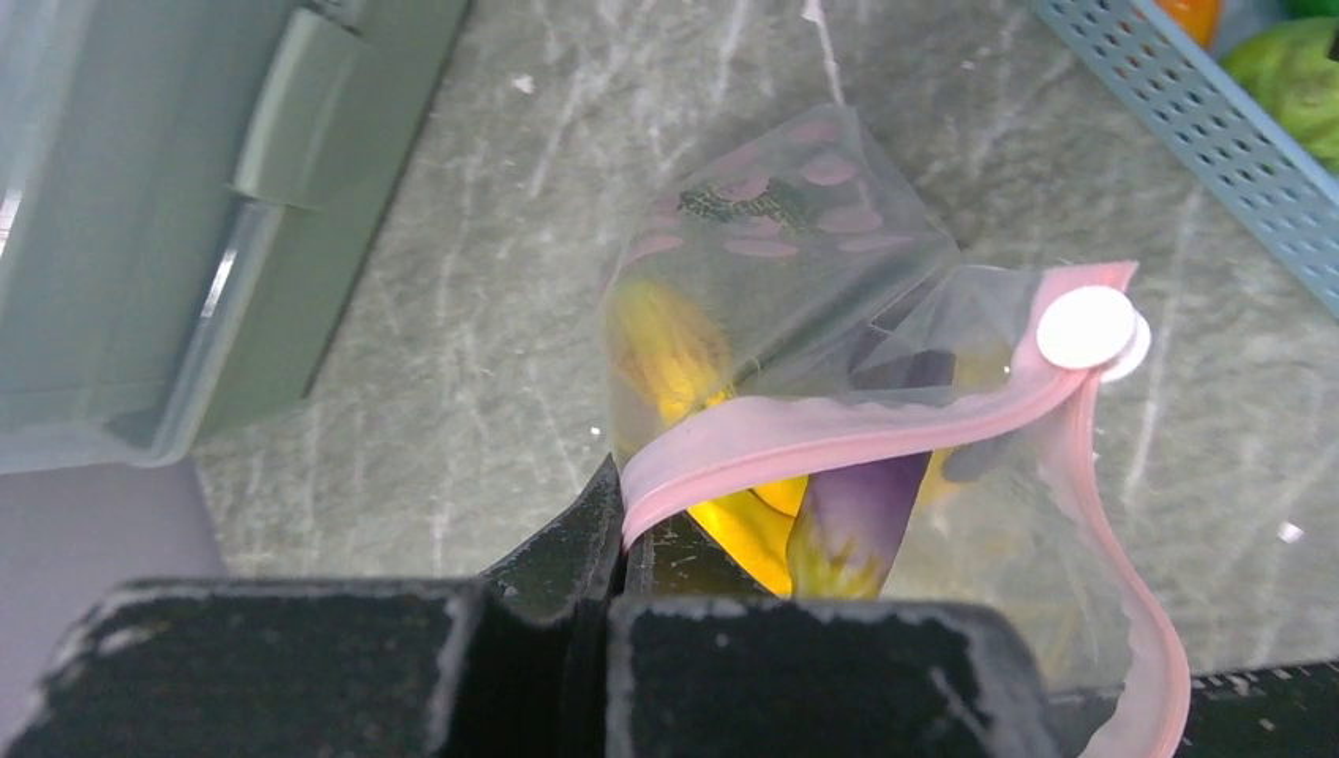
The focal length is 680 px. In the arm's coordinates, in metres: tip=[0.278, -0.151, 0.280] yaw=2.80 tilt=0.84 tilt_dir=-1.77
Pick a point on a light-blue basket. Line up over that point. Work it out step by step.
Light-blue basket: at (1164, 78)
Going straight down, the gripper lands at: (731, 387)
Offset right in the picture ≈ 0.201 m
Offset up in the picture ≈ 0.149 m
Picture right, in the arm's axes = (cos(yaw), sin(yaw)) = (cos(2.80), sin(2.80)) = (-0.942, 0.335)
Picture up, in the arm's axes = (-sin(yaw), cos(yaw)) = (-0.335, -0.942)
Move = offset right × picture right + offset up × picture up = 0.201 × (-0.942, 0.335) + 0.149 × (-0.335, -0.942) = (-0.239, -0.073) m
New position = tip + move = (0.278, -0.151) + (-0.239, -0.073) = (0.039, -0.224) m
Length of the move = √((-0.239)² + (-0.073)²) = 0.250 m
Lined up before moving (within 0.02 m)? 0.250 ≥ 0.02, so no
